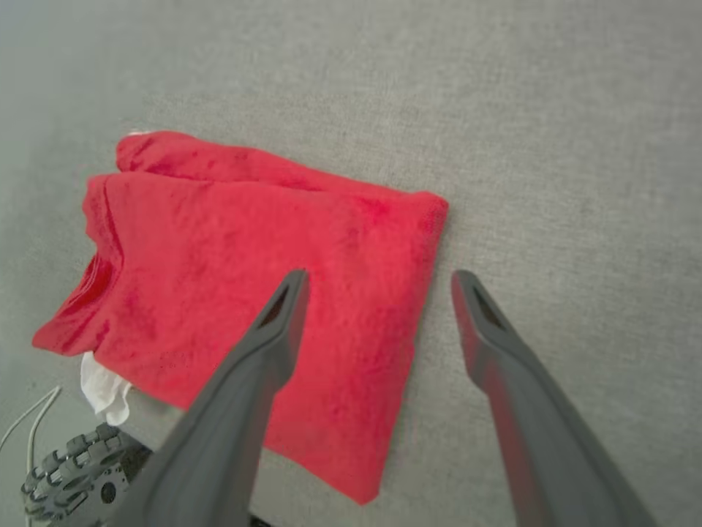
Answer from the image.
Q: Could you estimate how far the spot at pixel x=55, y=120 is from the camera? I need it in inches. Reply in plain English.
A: Somewhere near 13.5 inches.
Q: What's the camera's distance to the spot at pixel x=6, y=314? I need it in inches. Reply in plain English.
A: It's about 11.9 inches away.
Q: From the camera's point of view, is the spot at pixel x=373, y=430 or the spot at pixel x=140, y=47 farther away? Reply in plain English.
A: That would be the spot at pixel x=140, y=47.
